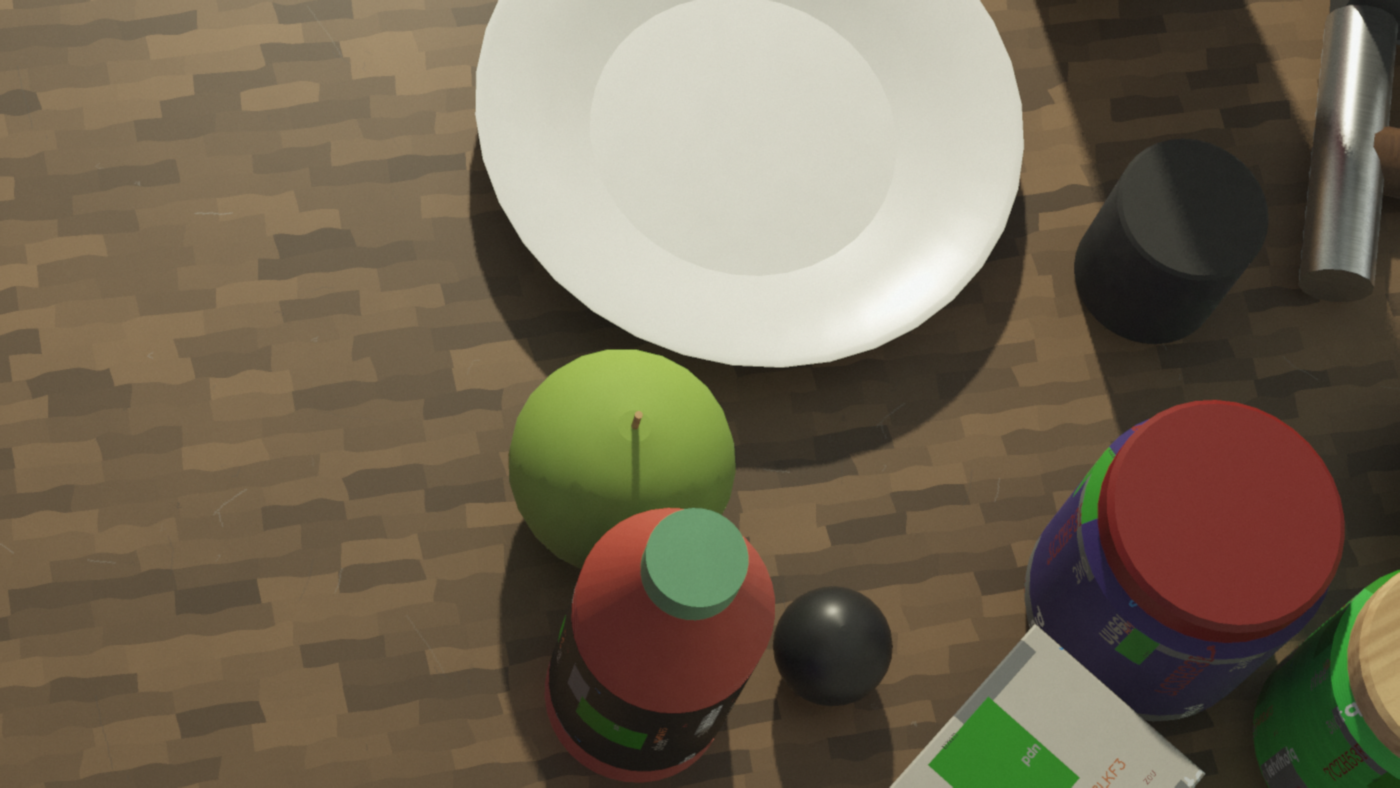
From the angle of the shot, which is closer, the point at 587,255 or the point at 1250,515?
the point at 1250,515

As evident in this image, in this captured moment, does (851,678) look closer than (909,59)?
Yes

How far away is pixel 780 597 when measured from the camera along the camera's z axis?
1.00 metres

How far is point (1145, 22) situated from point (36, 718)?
0.48m

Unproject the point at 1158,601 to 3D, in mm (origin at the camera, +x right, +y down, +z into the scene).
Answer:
(143, 64, 917)

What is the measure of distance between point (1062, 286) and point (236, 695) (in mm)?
329

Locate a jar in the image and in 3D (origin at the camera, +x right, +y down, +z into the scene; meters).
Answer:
(1188, 556), at (0.153, 0.051, 0.923)

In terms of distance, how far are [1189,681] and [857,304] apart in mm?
179

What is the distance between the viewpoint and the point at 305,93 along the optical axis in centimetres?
104.8

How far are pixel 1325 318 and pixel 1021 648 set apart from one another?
21.9 centimetres

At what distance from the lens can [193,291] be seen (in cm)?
101.5

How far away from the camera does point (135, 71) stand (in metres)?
1.04

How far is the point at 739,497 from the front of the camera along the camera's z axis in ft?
3.33

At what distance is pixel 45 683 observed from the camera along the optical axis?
0.96 meters

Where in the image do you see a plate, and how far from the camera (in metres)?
[753,163], 1.059 metres

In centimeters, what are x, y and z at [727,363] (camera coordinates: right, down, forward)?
(0.9, -1.0, 100.9)

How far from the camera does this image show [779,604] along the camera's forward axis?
100.4 cm

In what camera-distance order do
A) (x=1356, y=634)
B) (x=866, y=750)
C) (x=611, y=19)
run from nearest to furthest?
(x=1356, y=634)
(x=866, y=750)
(x=611, y=19)

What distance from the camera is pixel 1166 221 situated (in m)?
1.01
